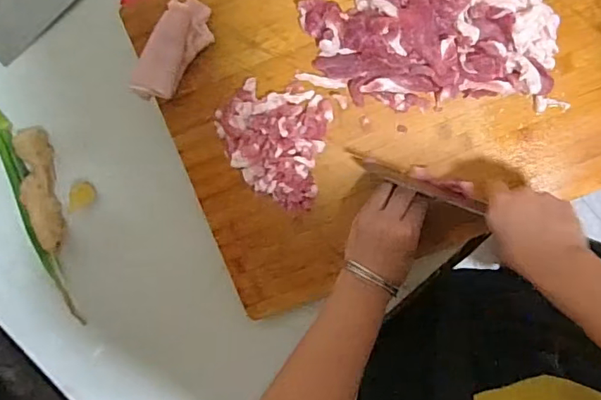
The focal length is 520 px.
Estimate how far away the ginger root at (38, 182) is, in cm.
58.0
